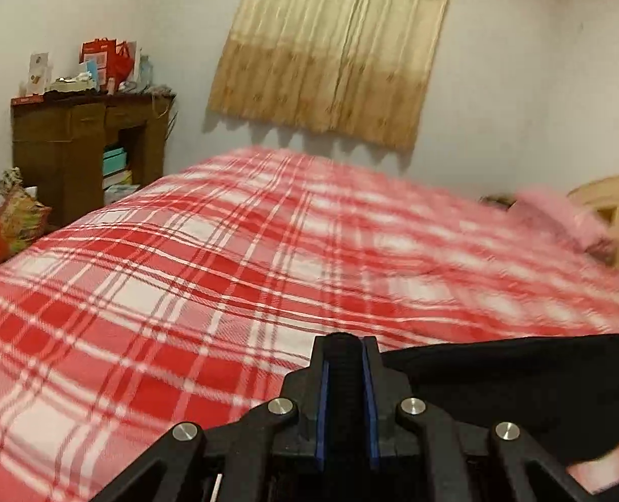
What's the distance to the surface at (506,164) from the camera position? Estimated at 210.7 cm.
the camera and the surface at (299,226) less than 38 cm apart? No
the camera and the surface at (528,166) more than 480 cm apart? No
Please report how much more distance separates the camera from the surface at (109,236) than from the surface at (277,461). About 28.4 cm.
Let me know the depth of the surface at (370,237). I'd estimate 59.6 cm.
